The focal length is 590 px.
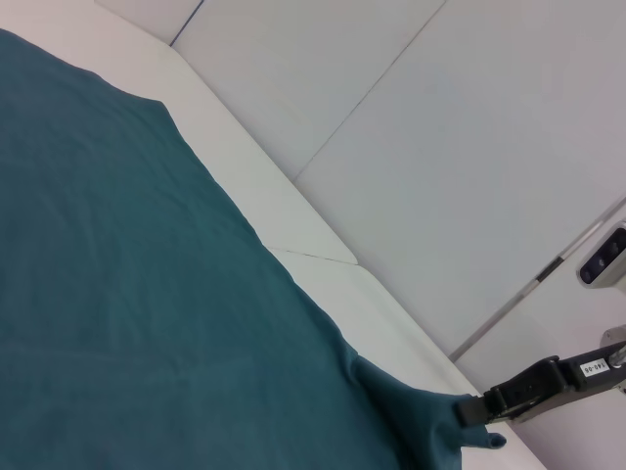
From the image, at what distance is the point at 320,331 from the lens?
0.57 metres

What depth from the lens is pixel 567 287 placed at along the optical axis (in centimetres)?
76.2

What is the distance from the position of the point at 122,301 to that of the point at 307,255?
0.37 metres

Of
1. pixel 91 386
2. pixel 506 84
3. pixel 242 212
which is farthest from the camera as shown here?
pixel 506 84

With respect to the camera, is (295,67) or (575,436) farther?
(295,67)

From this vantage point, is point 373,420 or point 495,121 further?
point 495,121

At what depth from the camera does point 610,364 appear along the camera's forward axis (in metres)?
0.47

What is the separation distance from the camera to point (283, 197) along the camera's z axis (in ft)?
2.82

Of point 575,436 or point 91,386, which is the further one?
point 575,436

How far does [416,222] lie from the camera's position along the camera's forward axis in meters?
0.86

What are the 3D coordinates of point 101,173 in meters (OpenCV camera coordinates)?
(-0.173, -0.055, 0.504)

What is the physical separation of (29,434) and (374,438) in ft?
0.93

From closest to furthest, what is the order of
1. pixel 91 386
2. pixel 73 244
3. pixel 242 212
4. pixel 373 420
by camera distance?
pixel 91 386 < pixel 73 244 < pixel 373 420 < pixel 242 212

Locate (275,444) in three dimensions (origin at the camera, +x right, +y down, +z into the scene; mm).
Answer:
(-20, 130, 382)

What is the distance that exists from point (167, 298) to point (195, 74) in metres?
0.72

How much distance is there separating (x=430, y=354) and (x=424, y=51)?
431 millimetres

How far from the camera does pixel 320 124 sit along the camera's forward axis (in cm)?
95.4

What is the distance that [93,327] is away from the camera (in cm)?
34.5

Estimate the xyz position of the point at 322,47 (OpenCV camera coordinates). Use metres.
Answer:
(0.025, -0.306, 0.954)

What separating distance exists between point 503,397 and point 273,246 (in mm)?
294

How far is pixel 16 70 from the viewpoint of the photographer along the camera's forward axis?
0.54 metres

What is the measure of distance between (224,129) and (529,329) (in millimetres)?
525

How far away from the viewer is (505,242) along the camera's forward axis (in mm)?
801
